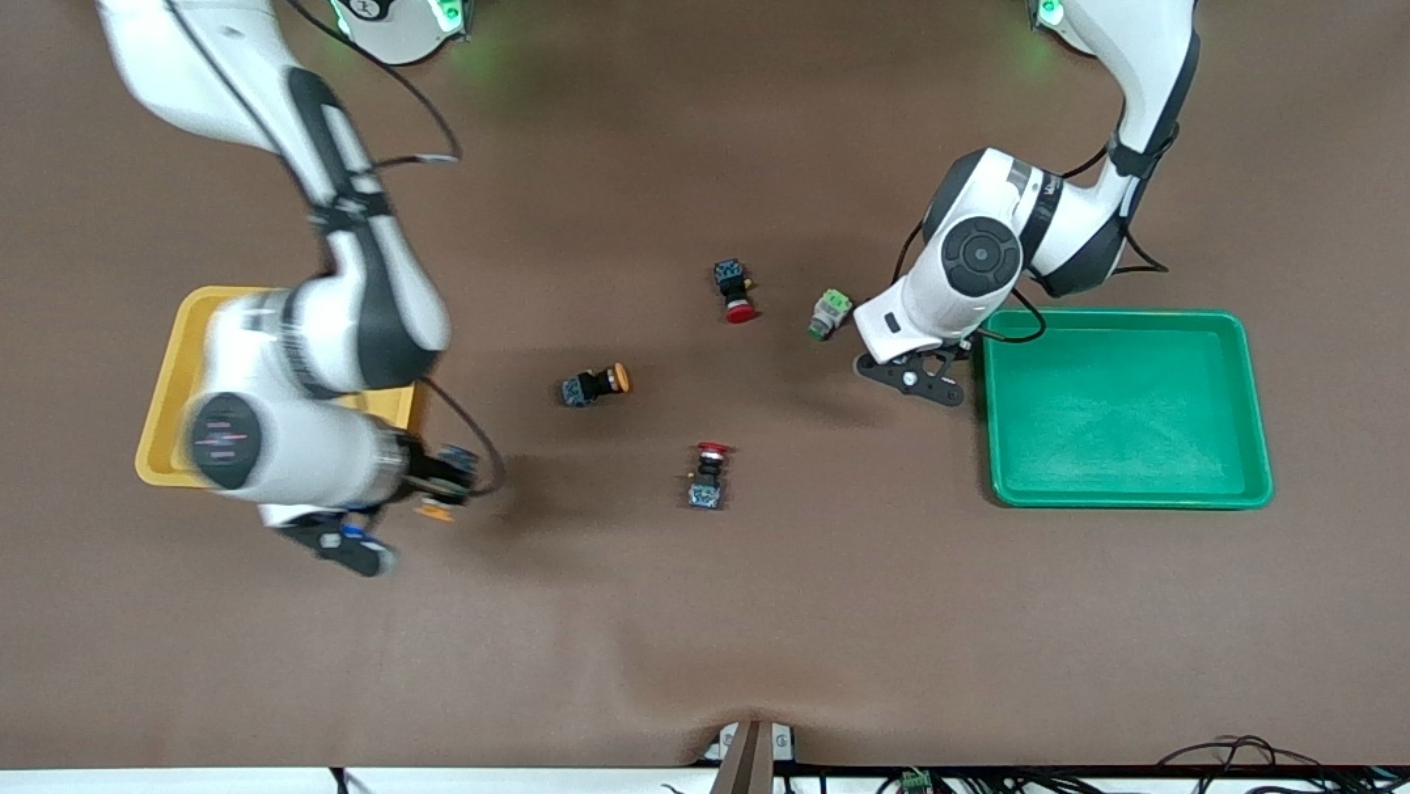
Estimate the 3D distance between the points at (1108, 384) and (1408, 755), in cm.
49.8
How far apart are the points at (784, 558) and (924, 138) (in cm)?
61.9
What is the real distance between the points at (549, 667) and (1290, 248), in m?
1.100
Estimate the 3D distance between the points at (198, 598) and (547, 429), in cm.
45.1
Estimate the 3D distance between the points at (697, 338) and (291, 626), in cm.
59.2
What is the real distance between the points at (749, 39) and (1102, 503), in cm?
80.4
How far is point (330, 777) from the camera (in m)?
0.954
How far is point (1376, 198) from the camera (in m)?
1.183
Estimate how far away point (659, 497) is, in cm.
105.3
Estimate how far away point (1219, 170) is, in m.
1.197
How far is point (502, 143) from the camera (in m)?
1.234
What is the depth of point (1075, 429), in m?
1.070
